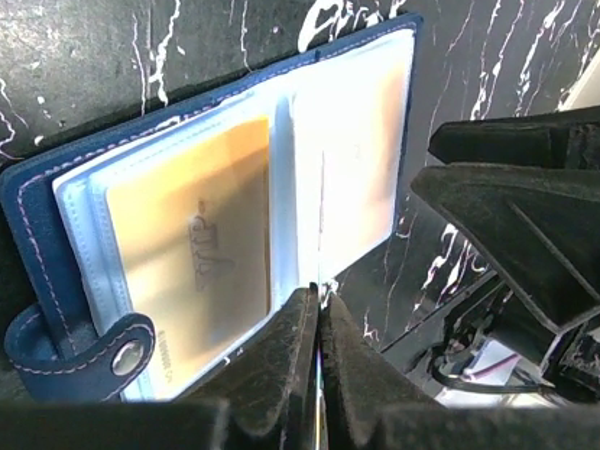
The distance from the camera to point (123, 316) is 157 mm.
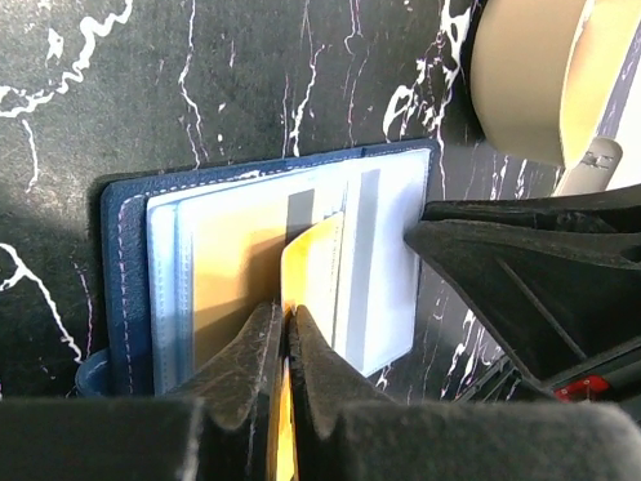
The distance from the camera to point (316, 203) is 161 mm.
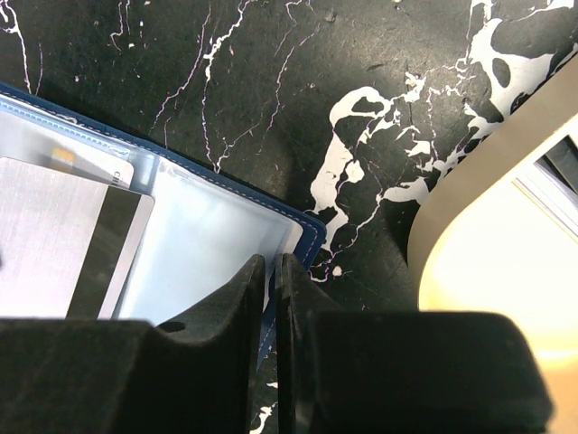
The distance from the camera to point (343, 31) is 124 mm.
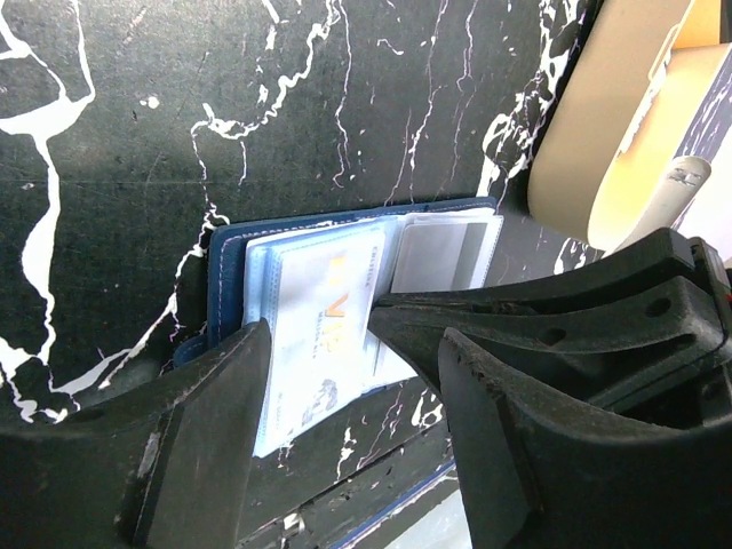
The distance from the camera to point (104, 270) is 123 mm.
